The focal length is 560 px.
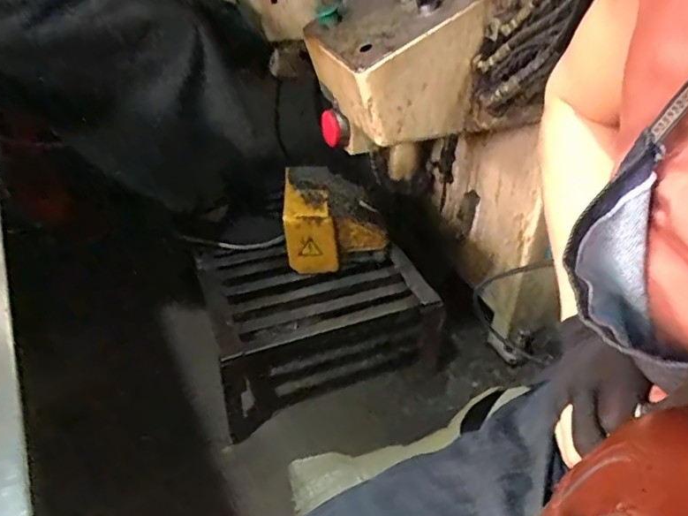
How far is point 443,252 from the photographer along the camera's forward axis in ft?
4.645

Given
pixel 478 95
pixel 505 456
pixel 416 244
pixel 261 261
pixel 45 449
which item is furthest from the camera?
pixel 416 244

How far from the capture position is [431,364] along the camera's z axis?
1.358 metres

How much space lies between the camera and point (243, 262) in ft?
4.141

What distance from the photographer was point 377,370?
134.7cm

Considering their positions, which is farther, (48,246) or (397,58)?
(48,246)

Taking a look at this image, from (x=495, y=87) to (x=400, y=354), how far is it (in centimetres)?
72.7

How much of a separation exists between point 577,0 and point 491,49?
0.709 ft

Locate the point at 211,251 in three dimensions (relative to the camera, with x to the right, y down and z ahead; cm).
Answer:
(-28.9, -1.5, 125.1)

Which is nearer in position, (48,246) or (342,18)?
(342,18)

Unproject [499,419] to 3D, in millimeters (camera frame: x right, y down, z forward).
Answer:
(130, 135, 461)

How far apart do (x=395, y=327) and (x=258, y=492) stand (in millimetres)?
477

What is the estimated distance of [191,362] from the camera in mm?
1195

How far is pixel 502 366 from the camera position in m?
1.375

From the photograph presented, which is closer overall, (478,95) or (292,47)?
(478,95)

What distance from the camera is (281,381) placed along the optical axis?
4.270ft

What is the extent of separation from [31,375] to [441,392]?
0.863 metres

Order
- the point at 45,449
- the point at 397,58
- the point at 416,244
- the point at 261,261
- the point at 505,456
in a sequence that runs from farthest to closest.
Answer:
the point at 416,244 > the point at 261,261 > the point at 45,449 > the point at 397,58 > the point at 505,456

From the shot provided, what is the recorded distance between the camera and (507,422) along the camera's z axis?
0.454 m

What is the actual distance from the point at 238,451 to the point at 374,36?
85.5cm

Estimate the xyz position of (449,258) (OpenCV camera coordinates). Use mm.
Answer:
(270, 1, 1410)

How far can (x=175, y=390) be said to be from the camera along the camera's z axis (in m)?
1.188

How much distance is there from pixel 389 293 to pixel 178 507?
24.57 inches
